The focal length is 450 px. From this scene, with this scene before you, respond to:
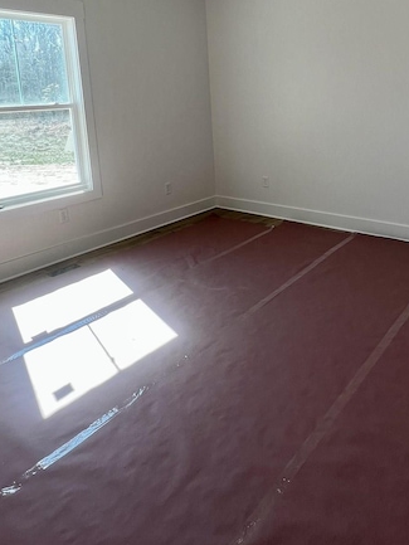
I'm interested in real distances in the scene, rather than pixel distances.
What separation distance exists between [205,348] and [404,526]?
4.28 feet

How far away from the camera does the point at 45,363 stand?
8.97 feet

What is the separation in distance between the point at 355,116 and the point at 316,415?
278 cm

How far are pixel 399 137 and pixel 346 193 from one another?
740 millimetres

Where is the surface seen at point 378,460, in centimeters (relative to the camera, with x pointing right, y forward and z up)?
(70, 192, -72)

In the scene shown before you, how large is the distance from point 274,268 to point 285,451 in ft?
5.78

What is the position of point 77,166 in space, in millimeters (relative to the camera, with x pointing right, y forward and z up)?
(-1151, 4075, 998)

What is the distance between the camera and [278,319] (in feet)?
9.54

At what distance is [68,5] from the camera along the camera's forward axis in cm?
344

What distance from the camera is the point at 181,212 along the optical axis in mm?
4975

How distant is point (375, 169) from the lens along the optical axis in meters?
3.86

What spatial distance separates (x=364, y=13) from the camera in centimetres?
340

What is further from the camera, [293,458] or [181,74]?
[181,74]

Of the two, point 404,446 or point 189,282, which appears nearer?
point 404,446

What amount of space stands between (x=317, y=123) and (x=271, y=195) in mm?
981

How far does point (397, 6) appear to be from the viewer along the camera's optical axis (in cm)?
321

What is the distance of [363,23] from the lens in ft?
11.3

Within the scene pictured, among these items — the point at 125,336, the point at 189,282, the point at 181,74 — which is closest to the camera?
the point at 125,336

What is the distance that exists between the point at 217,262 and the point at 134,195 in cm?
128

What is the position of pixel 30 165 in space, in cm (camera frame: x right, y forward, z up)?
(-145, 377, 93)

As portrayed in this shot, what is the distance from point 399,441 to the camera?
1.99 m

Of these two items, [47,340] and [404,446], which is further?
[47,340]

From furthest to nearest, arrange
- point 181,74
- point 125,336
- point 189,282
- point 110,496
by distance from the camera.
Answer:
point 181,74
point 189,282
point 125,336
point 110,496
